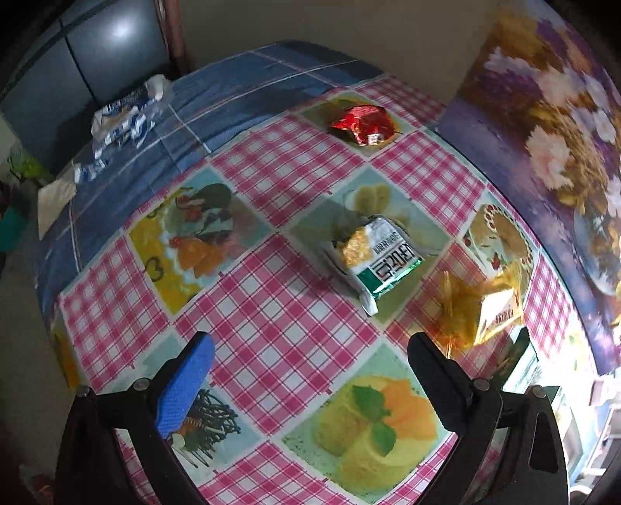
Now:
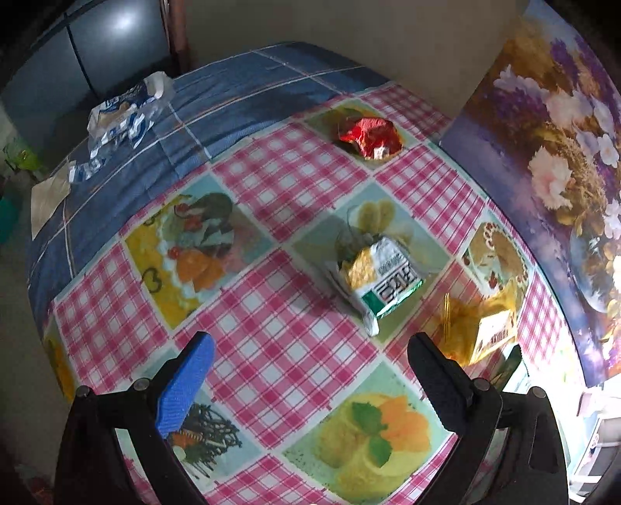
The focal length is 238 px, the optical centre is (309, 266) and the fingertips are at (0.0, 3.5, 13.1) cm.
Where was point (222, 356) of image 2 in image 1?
[221, 339]
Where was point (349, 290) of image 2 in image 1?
[344, 269]
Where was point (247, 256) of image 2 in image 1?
[245, 241]
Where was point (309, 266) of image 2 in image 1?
[306, 249]
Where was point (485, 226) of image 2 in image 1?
[485, 208]
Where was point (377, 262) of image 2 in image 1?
[373, 241]
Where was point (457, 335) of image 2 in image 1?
[459, 315]
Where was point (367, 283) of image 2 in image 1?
[363, 261]
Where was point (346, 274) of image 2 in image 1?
[341, 253]
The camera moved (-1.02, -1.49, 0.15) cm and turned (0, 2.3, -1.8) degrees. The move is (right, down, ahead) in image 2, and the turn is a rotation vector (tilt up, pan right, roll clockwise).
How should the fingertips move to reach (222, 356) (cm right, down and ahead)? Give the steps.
In image 1: (221, 339)
Lens distortion: too large to triangulate
Depth by eye: about 16.8 cm
Right of the camera: about -6.8 cm
Down from the camera: about 7.0 cm
From the fingertips = (right, down, depth) - fingertips = (-6.8, 7.0, 16.8) - (0.0, 3.5, 13.1) = (-6.8, 3.5, 3.7) cm
Would the fingertips close on that exact spot? no
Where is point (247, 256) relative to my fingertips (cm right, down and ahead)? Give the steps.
In image 1: (245, 241)
Lens distortion: small
Without the rotation = (245, 241) rotated by (0, -2.3, 1.8) degrees = (235, 239)
Disparity in y = 239 - 256 = -17 px
Pixels from centre = 239 - 266 = -27 px
Depth = (focal length * move down - pixels from centre * move ahead) / disparity = (238 * (-1.49) - (-27) * 0.15) / (-17) = (-354.62 - (-4.05)) / (-17) = -350.57 / (-17) = 20.6 cm
Right of the camera = (x - centre x) * depth / focal length = (247 - 309) * 20.6 / 238 = -5.4 cm
Down from the camera = (y - centre y) * depth / focal length = (256 - 266) * 20.6 / 238 = -0.9 cm
From the fingertips = (right, down, depth) - fingertips = (-5.4, -0.9, 20.6) - (0.0, 3.5, 13.1) = (-5.4, -4.4, 7.5) cm
Would the fingertips close on that exact spot? no
